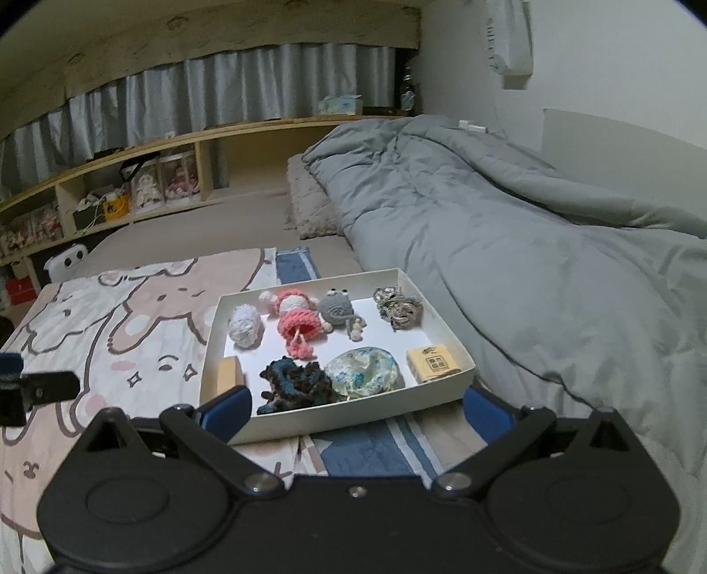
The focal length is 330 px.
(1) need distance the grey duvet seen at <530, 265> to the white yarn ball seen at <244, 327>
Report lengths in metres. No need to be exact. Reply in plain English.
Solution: The distance is about 0.41 m.
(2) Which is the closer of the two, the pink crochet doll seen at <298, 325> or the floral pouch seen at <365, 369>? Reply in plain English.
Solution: Looks like the floral pouch.
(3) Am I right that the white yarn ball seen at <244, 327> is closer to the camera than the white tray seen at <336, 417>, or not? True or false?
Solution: False
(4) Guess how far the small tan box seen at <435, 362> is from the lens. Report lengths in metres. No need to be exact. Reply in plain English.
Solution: I'd estimate 0.40 m.
